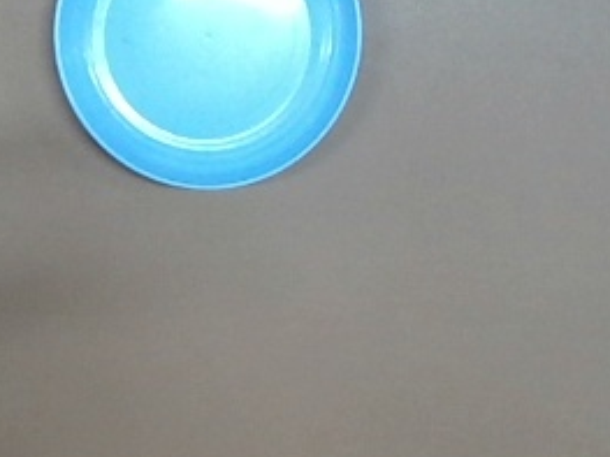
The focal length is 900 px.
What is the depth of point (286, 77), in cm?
59.4
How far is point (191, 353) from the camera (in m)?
0.635
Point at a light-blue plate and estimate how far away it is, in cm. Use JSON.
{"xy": [205, 19], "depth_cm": 58.6}
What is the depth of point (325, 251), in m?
0.626
